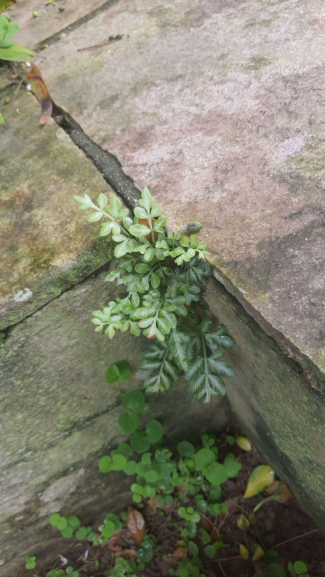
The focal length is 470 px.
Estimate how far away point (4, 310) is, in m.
0.379
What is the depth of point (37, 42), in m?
0.558
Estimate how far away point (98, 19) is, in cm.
56.0
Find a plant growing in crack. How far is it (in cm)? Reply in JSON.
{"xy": [162, 297], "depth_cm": 38.0}
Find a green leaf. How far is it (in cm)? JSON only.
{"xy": [179, 348], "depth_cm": 38.7}
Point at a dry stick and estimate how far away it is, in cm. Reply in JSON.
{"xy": [294, 539], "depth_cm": 50.1}
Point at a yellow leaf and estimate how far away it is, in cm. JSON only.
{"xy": [259, 480], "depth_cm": 55.0}
